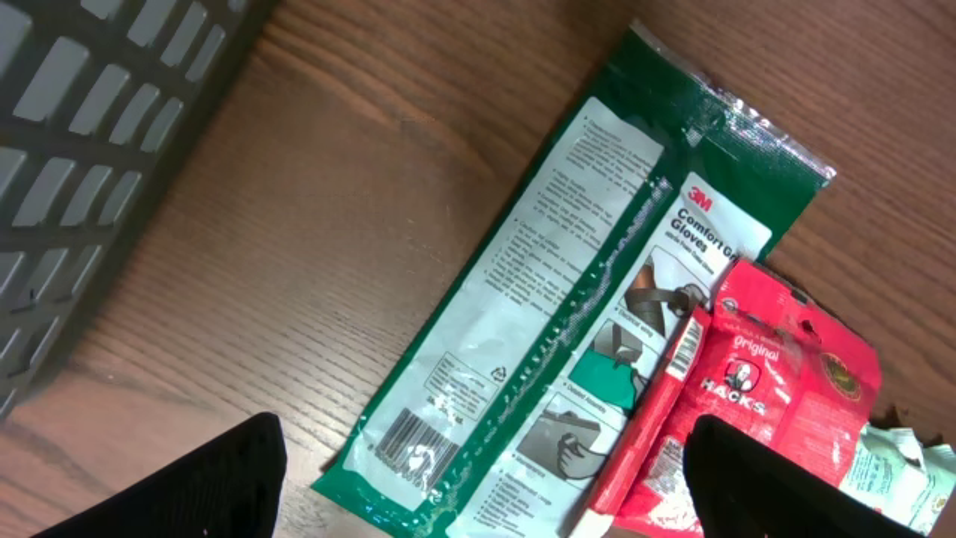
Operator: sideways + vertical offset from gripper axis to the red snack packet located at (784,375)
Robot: right: 15.7 centimetres, then down: 8.6 centimetres
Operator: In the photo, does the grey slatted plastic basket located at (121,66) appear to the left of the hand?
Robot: yep
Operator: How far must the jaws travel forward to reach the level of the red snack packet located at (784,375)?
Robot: 12.8 centimetres
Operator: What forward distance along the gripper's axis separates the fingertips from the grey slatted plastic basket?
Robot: 10.4 centimetres
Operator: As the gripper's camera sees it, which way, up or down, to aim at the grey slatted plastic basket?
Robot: up
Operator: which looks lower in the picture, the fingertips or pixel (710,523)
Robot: pixel (710,523)
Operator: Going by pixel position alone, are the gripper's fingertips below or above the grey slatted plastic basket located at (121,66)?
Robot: below
